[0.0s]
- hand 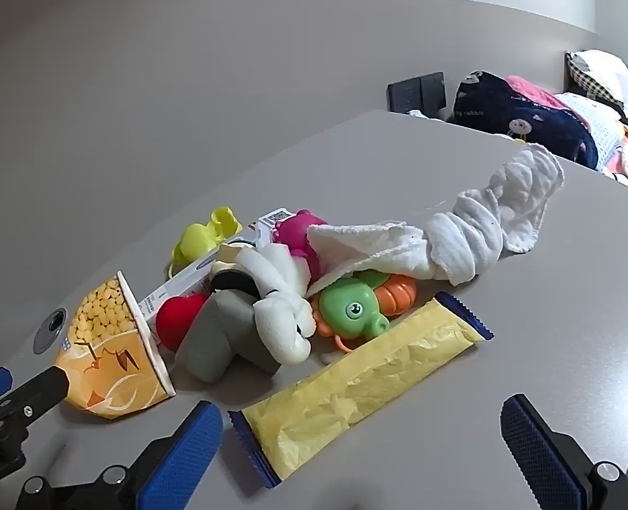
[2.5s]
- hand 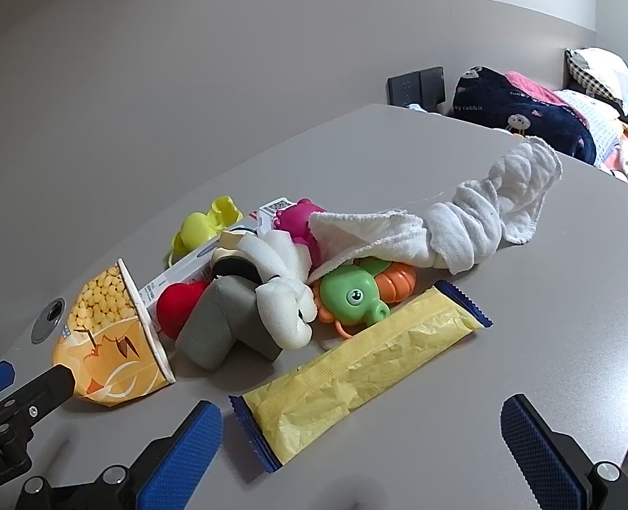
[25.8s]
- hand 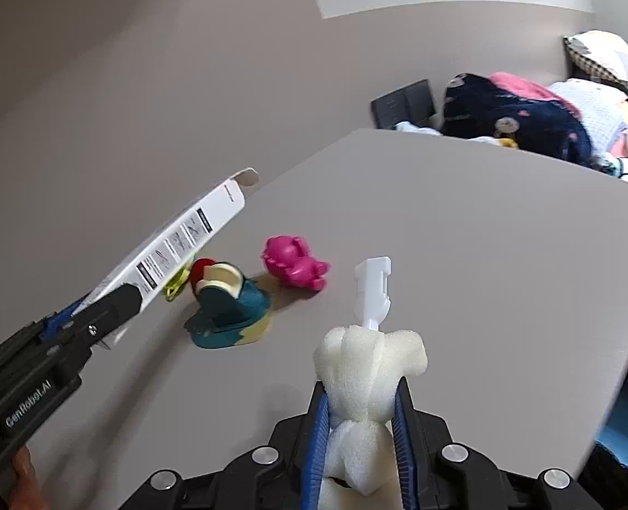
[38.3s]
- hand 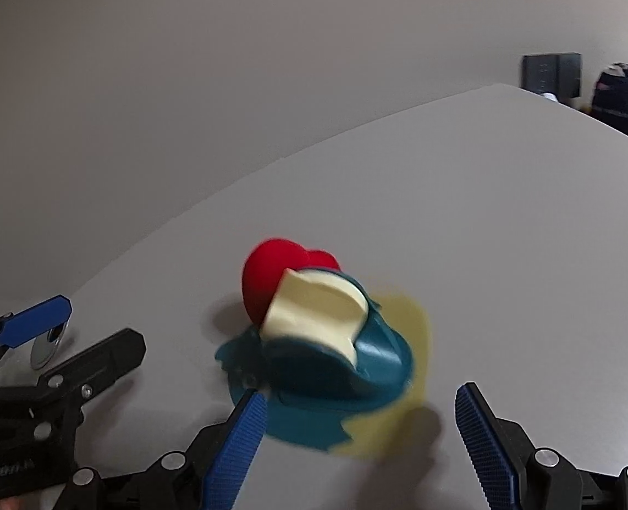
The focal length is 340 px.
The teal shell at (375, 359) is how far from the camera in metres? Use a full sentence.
The range from the camera to the teal shell at (375, 359) is 0.124m.
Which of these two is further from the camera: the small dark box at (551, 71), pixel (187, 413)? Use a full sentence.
Of the small dark box at (551, 71) and pixel (187, 413), the camera is farther from the small dark box at (551, 71).
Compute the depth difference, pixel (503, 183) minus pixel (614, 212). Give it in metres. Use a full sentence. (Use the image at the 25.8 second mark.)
With pixel (614, 212) set to zero depth, pixel (503, 183) sits at 0.089m.
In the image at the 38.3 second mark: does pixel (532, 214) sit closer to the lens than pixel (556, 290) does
no
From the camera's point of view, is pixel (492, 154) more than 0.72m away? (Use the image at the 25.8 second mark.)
no
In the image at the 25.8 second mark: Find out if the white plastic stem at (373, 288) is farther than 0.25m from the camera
no
